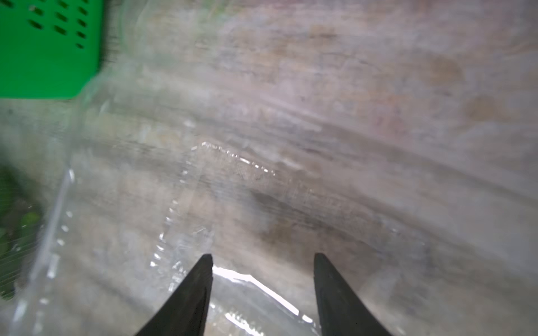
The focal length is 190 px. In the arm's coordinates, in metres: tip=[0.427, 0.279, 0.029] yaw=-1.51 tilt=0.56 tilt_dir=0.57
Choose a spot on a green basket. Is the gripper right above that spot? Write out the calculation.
Green basket: at (49, 30)
Spot straight below the gripper: (272, 253)
Gap right in the image ~ -0.138 m
Gap up in the image ~ 0.128 m
Image right, in the arm's axes = (cos(yaw), sin(yaw)) = (cos(-1.51), sin(-1.51)) = (0.061, -0.998)
Image up, in the arm's axes = (-sin(yaw), cos(yaw)) = (0.998, 0.061)
Move = gap right * image right + gap up * image up = -0.138 * (0.061, -0.998) + 0.128 * (0.998, 0.061) = (0.119, 0.146) m
Goal = tip + move = (0.427, 0.279) + (0.119, 0.146) = (0.546, 0.425) m
Length of the move = sqrt(0.119**2 + 0.146**2) = 0.188 m
Lined up (within 0.02 m)? 0.188 >= 0.02, so no
